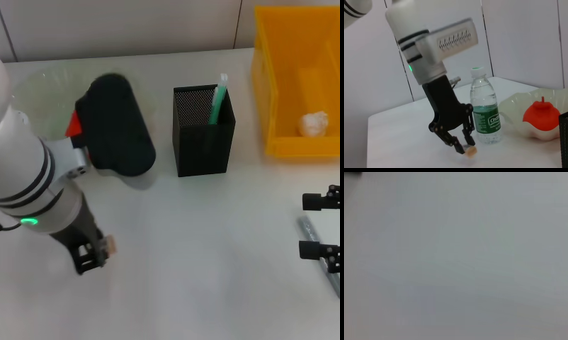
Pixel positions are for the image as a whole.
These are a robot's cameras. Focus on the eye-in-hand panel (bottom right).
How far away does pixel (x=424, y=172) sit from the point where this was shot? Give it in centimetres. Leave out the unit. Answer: 25.3
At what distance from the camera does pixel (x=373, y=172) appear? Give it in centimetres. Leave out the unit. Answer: 25.5
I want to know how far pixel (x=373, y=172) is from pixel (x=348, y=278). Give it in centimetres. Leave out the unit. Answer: 7.5
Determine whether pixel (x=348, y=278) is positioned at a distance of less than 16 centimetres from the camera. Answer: No
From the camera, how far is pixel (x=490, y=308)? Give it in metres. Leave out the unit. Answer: 0.240
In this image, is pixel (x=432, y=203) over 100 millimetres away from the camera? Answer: Yes
